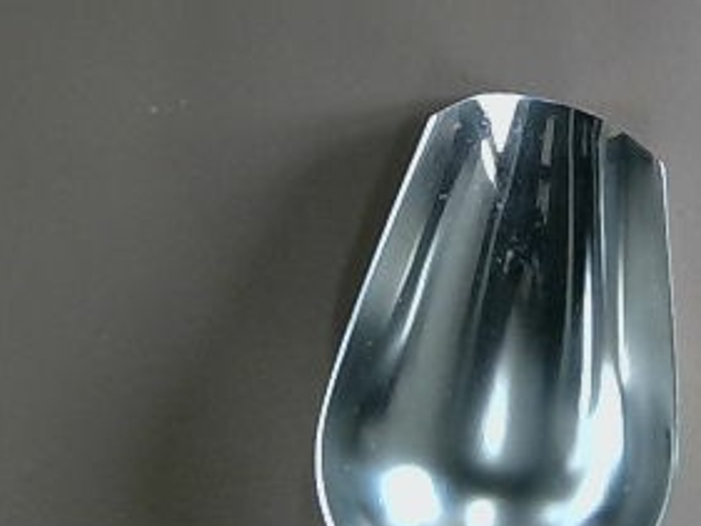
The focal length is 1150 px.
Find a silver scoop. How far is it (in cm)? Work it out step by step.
Pixel: (500, 375)
Endpoints: (330, 383), (675, 464)
Apparent span = √((675 - 330)² + (464 - 383)²) = 354 px
Physical span ≈ 10.2 cm
Distance from the camera = focal length × physical span / apparent span = 1150 × 10.2 / 354 = 33.1 cm
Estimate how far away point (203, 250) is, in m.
0.34
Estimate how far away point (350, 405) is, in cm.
31.7
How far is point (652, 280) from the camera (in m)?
0.34
